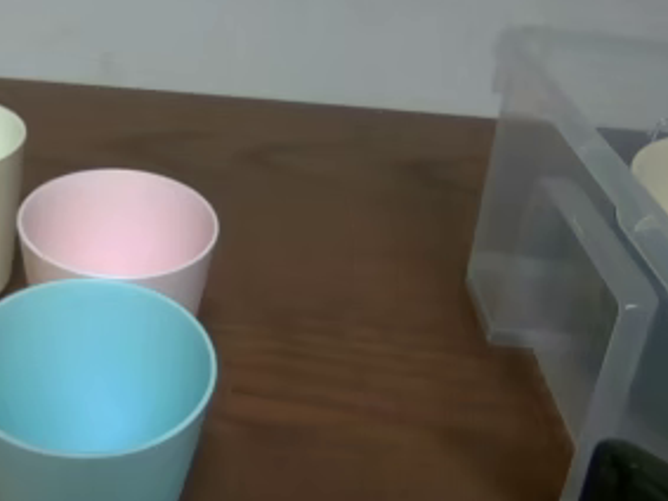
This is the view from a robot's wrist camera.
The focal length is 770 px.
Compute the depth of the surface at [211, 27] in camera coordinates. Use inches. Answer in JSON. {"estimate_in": 22.5}
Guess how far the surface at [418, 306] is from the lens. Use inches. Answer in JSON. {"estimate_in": 16.5}
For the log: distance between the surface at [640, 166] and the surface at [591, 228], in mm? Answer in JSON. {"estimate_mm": 109}
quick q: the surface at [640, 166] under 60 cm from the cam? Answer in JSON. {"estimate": true}
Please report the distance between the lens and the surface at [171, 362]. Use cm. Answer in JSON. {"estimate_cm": 25.2}
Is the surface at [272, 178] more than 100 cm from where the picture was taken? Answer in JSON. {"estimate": false}
